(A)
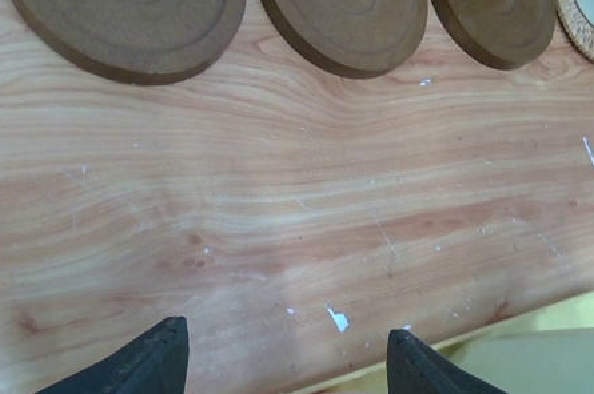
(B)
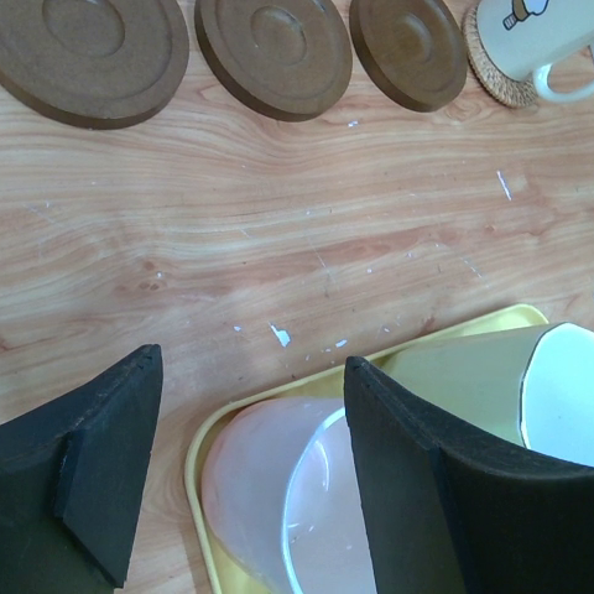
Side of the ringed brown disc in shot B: left.
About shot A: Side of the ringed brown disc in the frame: left.
